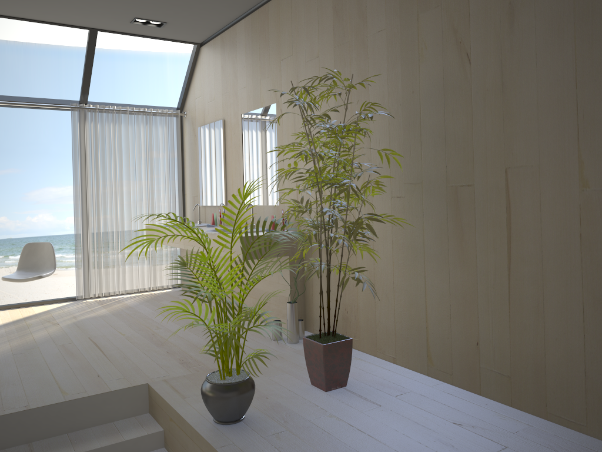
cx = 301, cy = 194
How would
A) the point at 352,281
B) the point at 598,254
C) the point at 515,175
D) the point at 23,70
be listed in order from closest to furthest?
the point at 598,254
the point at 515,175
the point at 352,281
the point at 23,70

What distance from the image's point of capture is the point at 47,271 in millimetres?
5015

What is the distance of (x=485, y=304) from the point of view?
2.66 m

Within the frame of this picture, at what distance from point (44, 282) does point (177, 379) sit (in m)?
13.3

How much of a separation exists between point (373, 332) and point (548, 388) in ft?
3.97

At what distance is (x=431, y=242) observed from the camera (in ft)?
9.71

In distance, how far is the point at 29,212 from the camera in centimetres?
1446

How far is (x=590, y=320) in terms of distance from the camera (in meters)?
2.21

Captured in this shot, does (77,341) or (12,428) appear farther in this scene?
(77,341)

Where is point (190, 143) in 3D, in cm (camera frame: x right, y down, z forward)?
(-129, -59, 607)

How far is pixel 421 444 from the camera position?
86.2 inches

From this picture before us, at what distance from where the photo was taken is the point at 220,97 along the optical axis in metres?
5.32

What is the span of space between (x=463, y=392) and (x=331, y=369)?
2.29 ft

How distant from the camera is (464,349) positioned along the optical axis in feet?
9.11

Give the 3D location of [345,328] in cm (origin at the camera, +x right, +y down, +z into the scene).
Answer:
(31, 93, 365)

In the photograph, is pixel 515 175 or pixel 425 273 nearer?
pixel 515 175

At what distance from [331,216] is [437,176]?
2.08ft

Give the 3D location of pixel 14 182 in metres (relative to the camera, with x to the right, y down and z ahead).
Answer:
(-7.87, -0.33, 14.29)

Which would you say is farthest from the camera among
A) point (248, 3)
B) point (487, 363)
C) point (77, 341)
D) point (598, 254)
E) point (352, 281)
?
point (248, 3)

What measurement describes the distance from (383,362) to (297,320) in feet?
2.44

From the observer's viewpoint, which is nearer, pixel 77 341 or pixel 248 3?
pixel 77 341

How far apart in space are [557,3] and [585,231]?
101cm

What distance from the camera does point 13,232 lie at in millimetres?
14267
